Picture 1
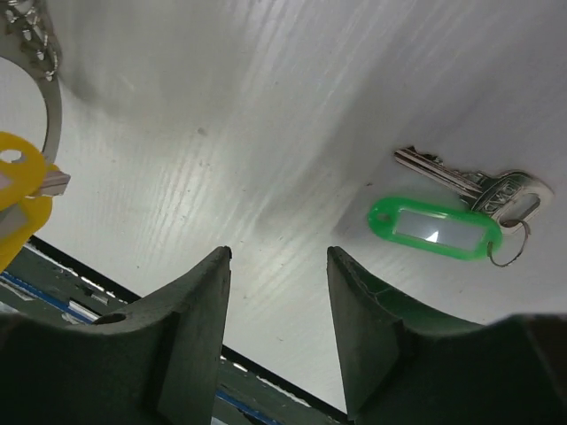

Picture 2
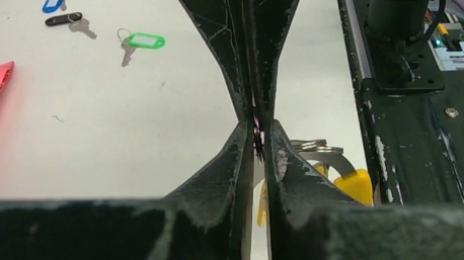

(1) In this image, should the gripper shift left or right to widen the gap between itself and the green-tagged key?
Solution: Right.
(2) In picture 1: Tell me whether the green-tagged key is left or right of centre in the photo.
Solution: Right.
